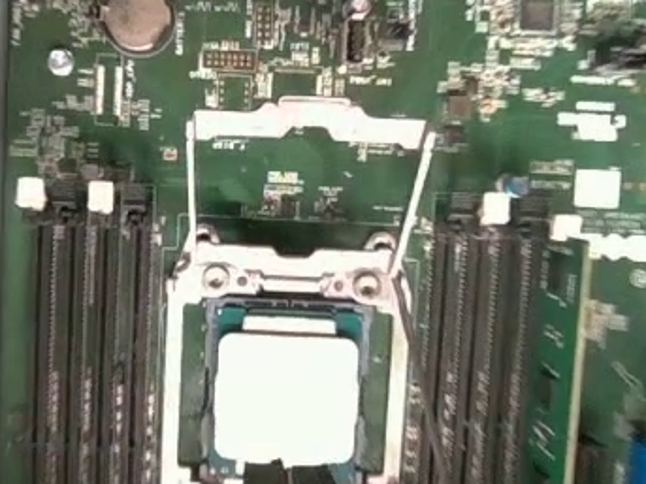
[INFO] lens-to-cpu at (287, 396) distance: 23 cm.
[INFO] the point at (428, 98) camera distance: 24 cm.
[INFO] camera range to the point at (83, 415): 23 cm.
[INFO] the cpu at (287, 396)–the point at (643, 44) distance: 16 cm.
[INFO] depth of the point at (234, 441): 23 cm.
